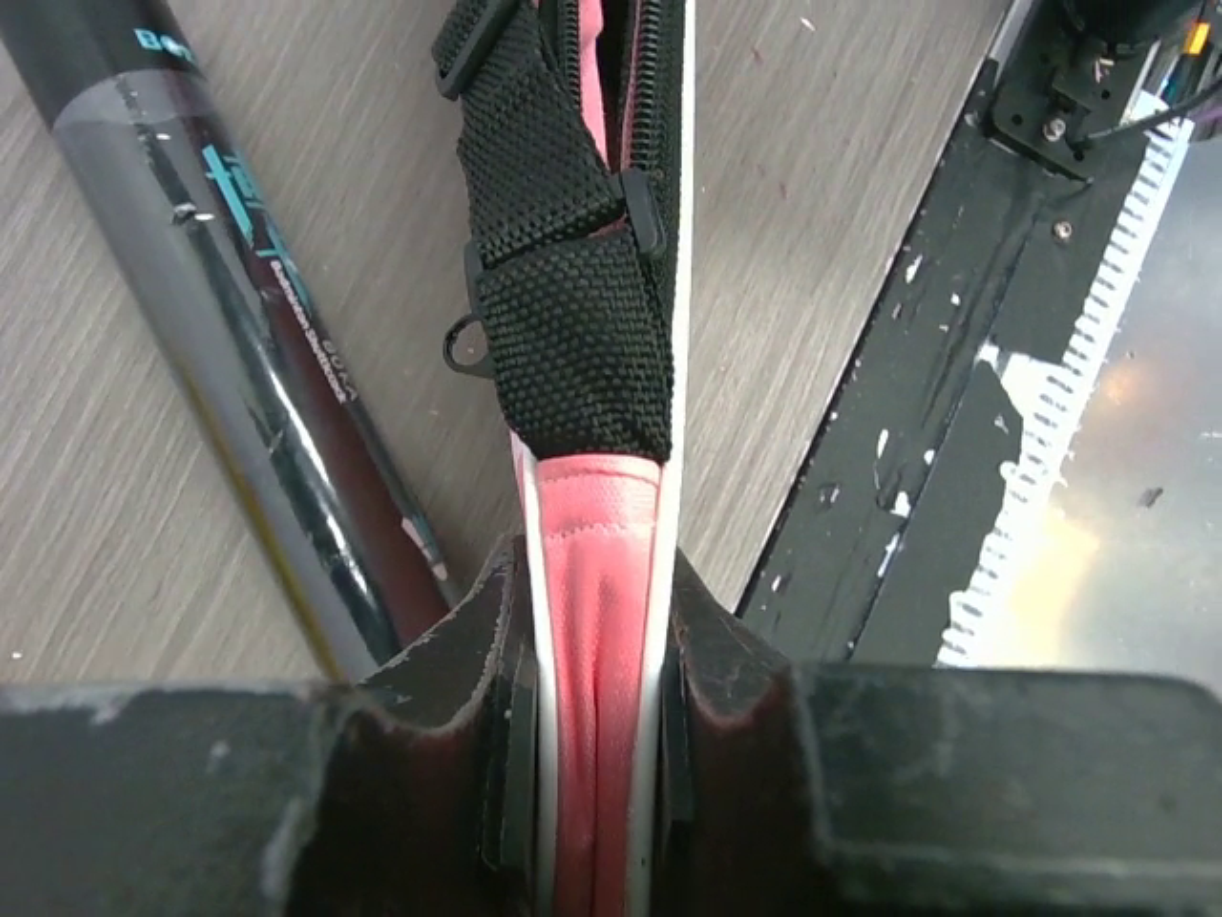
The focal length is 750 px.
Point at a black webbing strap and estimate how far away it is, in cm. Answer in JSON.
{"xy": [566, 306], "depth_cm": 9.7}
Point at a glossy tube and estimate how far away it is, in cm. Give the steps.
Position in the image: (107, 67)
Endpoints: (163, 348), (301, 277)
Size in the image = sqrt((301 - 163)**2 + (348 - 277)**2) = 155 px
Real size ~ 5.9 cm
Distance = focal length * real size / size in the image = 750 * 5.9 / 155 = 28.5 cm
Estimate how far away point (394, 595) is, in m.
0.294
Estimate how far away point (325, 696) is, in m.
0.038
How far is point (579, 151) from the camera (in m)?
0.102
